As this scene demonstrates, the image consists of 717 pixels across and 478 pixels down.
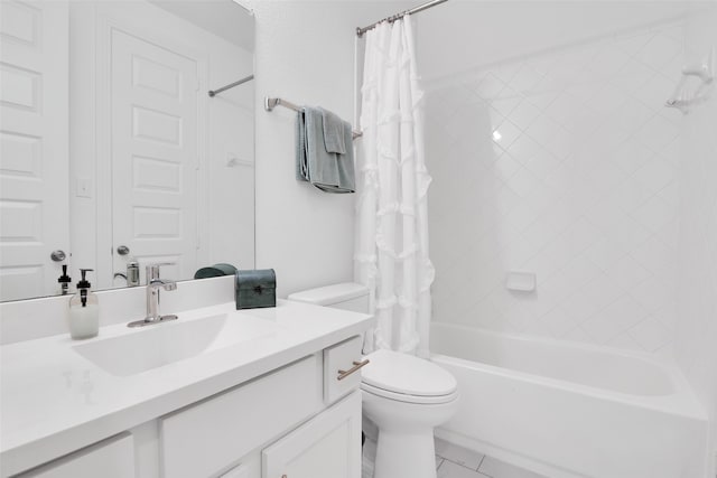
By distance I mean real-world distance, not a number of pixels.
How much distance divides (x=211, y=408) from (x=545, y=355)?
204cm

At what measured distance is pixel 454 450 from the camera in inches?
67.4

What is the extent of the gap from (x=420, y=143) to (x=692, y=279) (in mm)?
1311

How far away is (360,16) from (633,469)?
2.42 meters

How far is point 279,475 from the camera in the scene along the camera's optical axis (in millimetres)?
730

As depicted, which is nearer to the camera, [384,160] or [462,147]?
[384,160]

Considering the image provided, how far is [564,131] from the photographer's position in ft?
6.70

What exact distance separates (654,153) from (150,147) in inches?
91.5

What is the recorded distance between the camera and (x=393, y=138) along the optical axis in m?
1.65

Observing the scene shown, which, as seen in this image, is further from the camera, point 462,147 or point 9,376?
point 462,147

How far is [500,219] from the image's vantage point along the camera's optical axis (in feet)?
7.36

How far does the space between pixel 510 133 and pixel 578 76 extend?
46 cm

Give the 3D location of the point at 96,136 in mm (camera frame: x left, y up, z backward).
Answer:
(677, 267, -892)

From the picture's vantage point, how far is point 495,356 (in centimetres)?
221

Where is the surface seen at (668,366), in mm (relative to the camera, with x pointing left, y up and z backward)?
(-1522, -627, -1694)

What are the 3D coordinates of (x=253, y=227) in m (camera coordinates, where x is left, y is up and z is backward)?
(0.40, 0.04, -1.33)

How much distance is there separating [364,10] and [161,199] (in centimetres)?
157

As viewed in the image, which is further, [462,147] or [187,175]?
[462,147]

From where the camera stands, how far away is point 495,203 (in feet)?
7.41

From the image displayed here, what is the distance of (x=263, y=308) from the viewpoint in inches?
45.4

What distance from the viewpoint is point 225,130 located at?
1.21 metres

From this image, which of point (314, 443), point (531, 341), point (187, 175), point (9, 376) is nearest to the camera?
point (9, 376)

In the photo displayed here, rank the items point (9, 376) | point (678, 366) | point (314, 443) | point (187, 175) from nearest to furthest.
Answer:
point (9, 376), point (314, 443), point (187, 175), point (678, 366)
